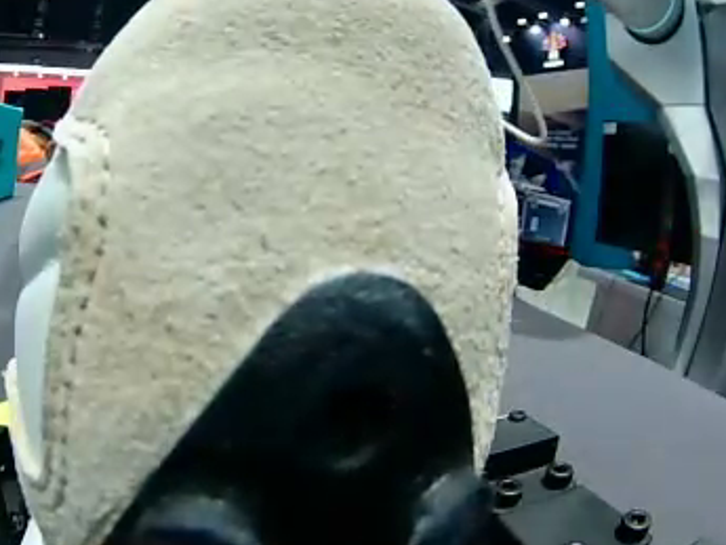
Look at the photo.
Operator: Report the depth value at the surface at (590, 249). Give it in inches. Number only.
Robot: 75.3
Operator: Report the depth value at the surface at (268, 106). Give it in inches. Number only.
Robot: 2.2
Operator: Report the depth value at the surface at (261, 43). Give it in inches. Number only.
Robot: 2.3
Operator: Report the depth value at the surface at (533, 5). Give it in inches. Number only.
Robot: 183.6
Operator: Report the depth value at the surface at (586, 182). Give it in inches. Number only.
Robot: 79.1
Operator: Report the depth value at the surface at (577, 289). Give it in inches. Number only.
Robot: 54.9
